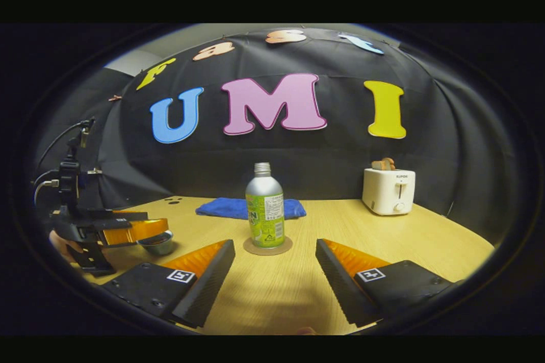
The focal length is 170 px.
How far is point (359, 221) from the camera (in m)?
0.41
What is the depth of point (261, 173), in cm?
28.6
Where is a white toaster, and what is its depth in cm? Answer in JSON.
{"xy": [389, 190], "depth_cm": 39.2}
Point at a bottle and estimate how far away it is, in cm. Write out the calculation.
Position in the image: (264, 206)
Edge pixels: (247, 207), (284, 203)
Apparent size = √((284 − 247)² + (207 − 203)²) = 37 px
True size ≈ 6.6 cm
Distance from the camera = focal length × true size ÷ apparent size = 170 × 6.6 ÷ 37 = 30.3 cm
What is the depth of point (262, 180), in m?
0.28
